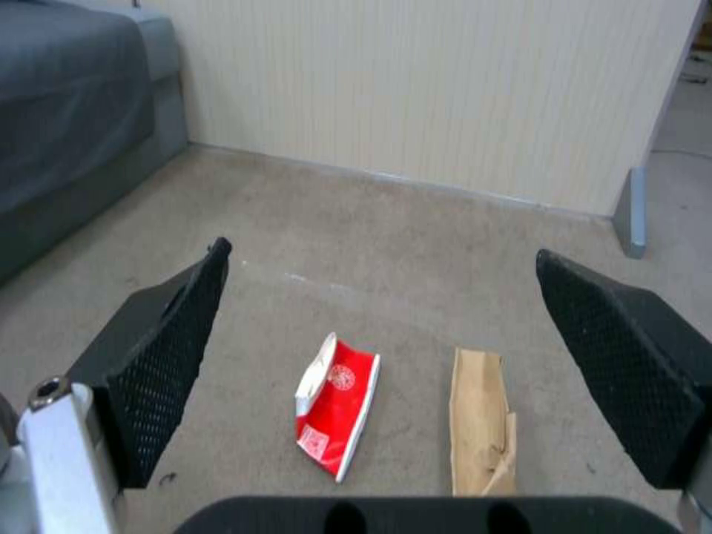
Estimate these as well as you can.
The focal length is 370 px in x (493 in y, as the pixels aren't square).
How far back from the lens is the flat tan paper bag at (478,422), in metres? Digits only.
0.471
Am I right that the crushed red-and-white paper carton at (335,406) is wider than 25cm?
No.
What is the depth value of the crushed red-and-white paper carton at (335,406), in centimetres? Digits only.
50.3
